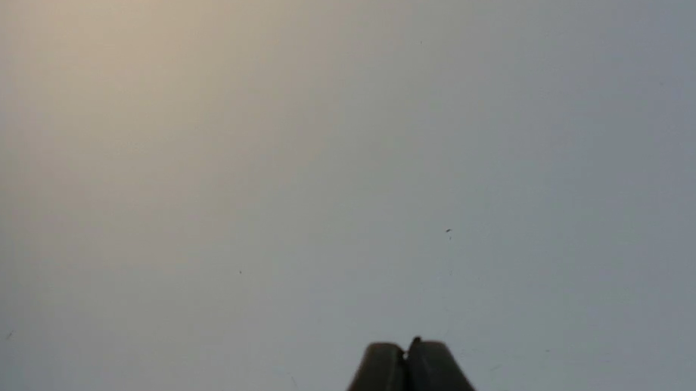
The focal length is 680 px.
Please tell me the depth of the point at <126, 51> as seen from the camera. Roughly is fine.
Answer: Around 16 inches.
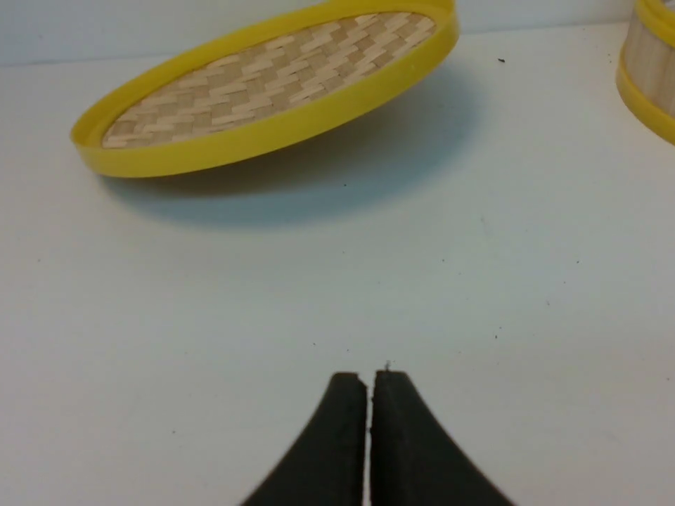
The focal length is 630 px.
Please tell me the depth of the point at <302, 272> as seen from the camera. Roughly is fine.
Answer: Around 13 inches.
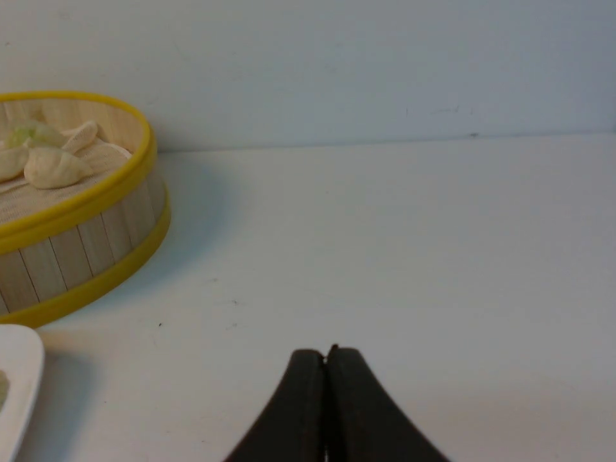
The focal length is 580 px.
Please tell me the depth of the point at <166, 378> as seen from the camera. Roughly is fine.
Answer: Around 13 inches.
